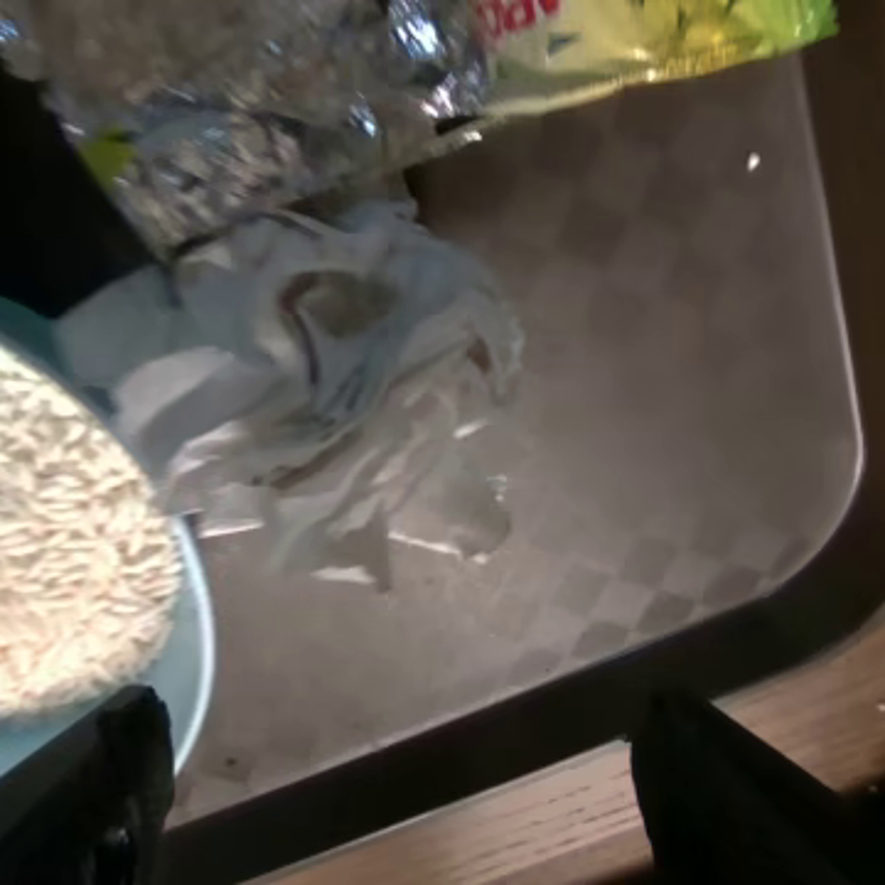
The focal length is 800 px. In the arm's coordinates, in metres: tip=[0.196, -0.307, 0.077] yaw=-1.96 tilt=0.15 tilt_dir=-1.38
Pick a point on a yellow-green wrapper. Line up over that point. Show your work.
Yellow-green wrapper: pixel (581, 47)
Spot straight below the gripper: (342, 459)
Offset right in the image: about 0.040 m
Offset up in the image: about 0.079 m
Image right, in the arm's axes = (cos(yaw), sin(yaw)) = (cos(-1.96), sin(-1.96)) = (-0.379, -0.925)
Image up, in the arm's axes = (-sin(yaw), cos(yaw)) = (0.925, -0.379)
Move = offset right * image right + offset up * image up = 0.040 * (-0.379, -0.925) + 0.079 * (0.925, -0.379) = (0.058, -0.067) m
Goal = tip + move = (0.196, -0.307) + (0.058, -0.067) = (0.254, -0.374) m
Distance to move = sqrt(0.058^2 + (-0.067)^2) = 0.089 m
Lined up before the move (within 0.02 m)? 0.089 >= 0.02, so no
